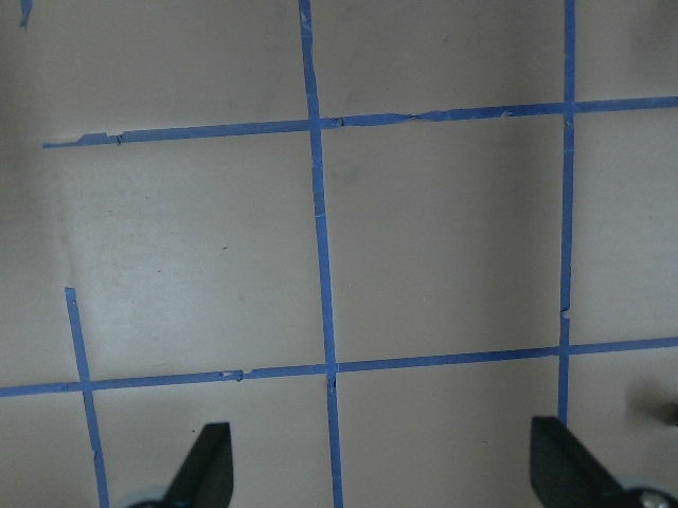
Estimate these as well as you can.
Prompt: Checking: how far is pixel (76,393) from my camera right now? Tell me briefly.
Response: Looks like 19.4 inches.

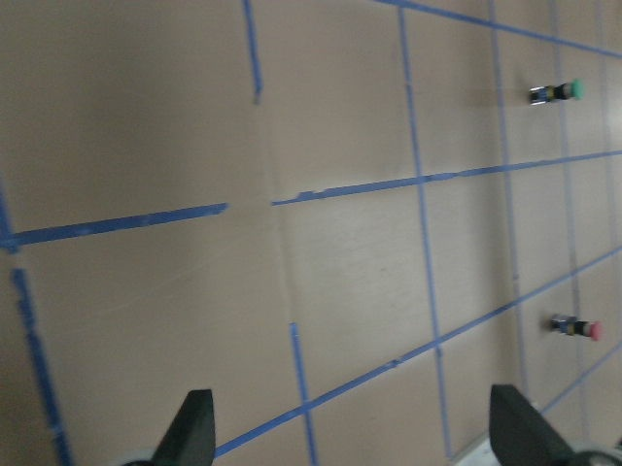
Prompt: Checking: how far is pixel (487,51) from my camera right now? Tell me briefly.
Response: Looks like 26.1 inches.

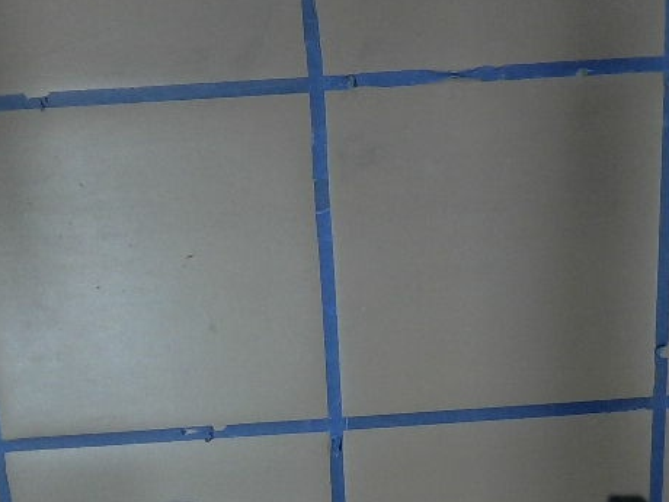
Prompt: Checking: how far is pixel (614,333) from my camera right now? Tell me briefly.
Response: Looks like 18.8 inches.

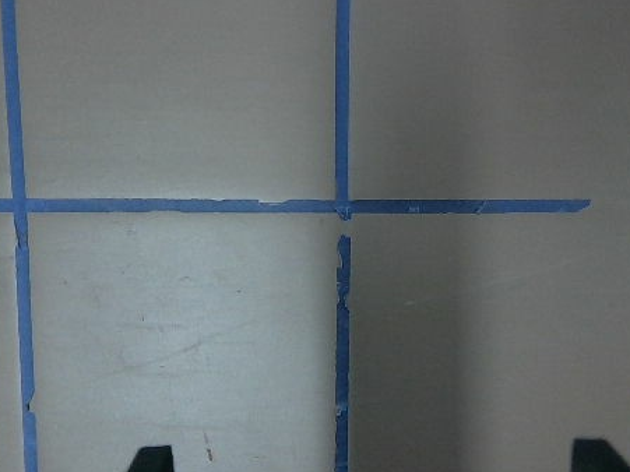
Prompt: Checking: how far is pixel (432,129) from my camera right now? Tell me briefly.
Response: Looks like 18.8 inches.

